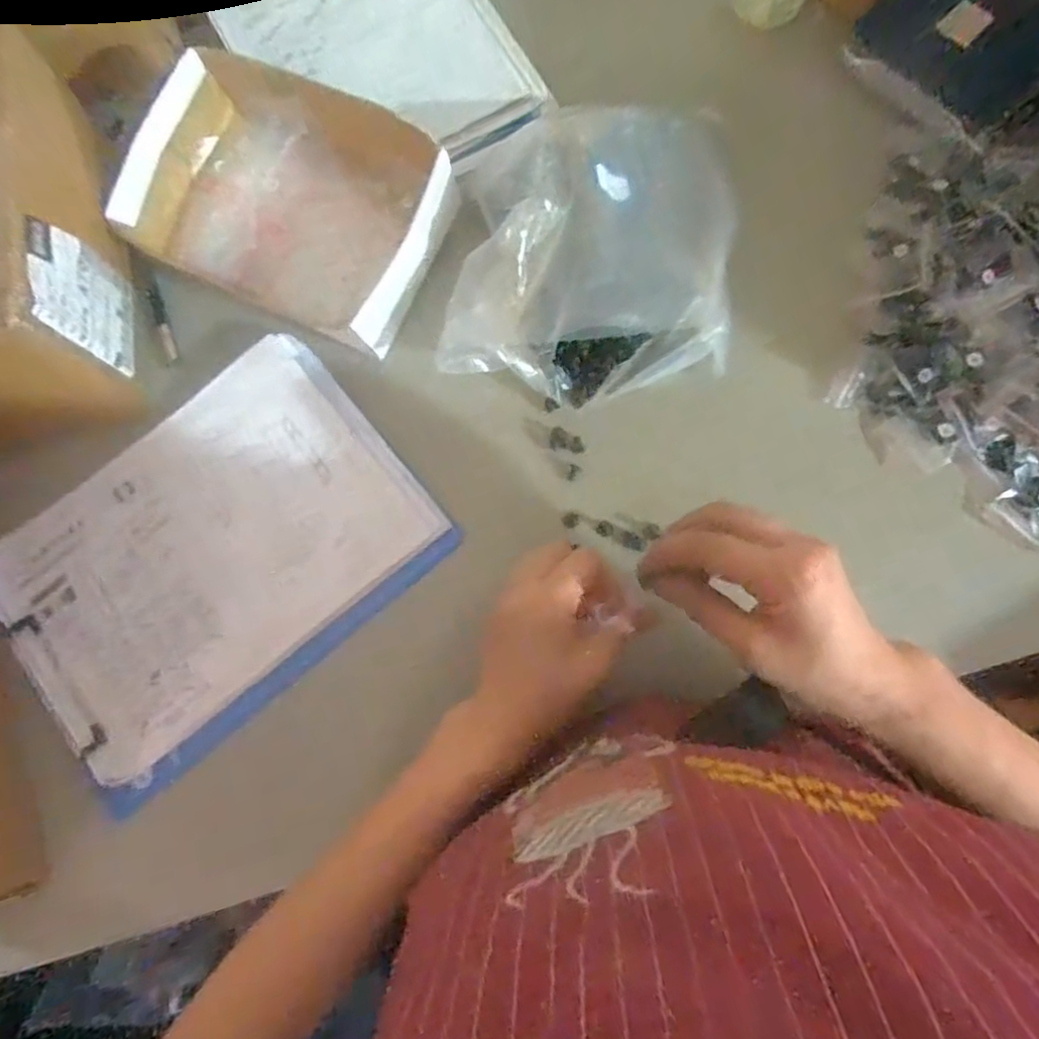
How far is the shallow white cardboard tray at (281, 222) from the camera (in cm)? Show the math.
Opposite edges: (141, 121), (435, 257)
Actual span ≈ 24.8 cm
Span in pixels = √((435 - 141)² + (257 - 121)²) = 324 px
Focal length ≈ 650 px
Depth = focal length · actual span / span in pixels = 650 · 24.8 / 324 = 49.8 cm
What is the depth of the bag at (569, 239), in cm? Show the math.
Opposite edges: (579, 107), (579, 407)
Actual span ≈ 22.5 cm
Span in pixels = 407 - 107 = 300 px
Depth = focal length · actual span / span in pixels = 650 · 22.5 / 300 = 48.8 cm
